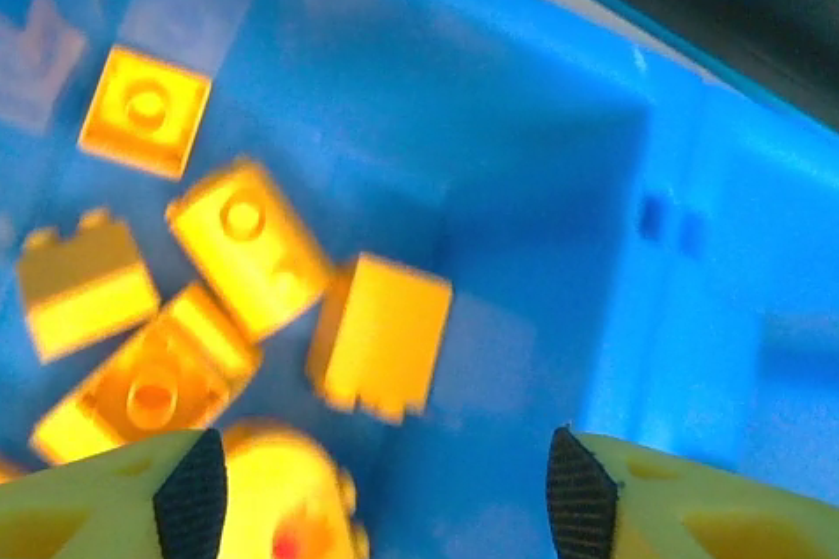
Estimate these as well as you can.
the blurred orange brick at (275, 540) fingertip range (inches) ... 4
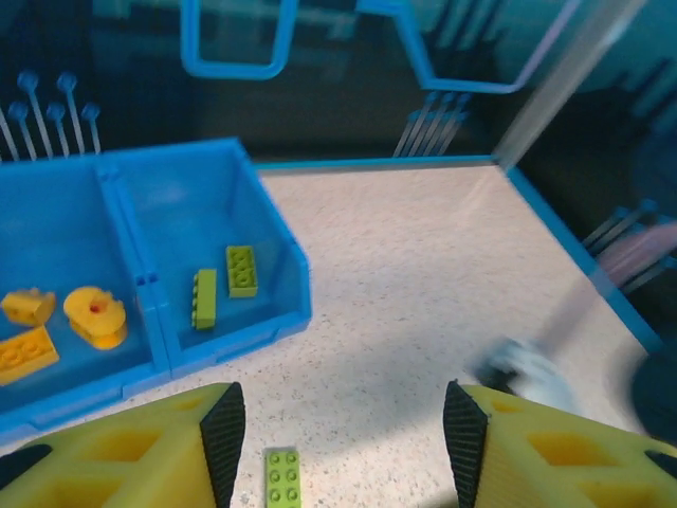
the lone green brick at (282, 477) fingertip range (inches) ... 14
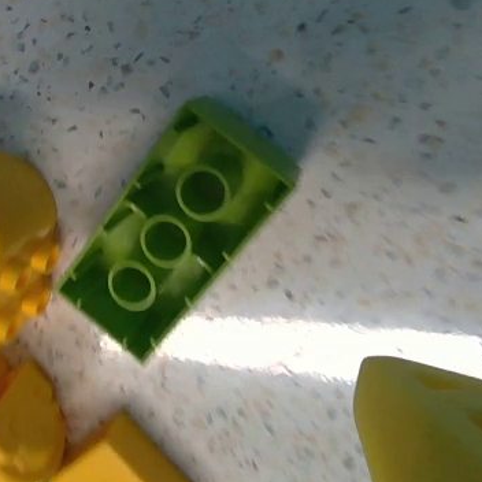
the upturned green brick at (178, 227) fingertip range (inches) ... 2
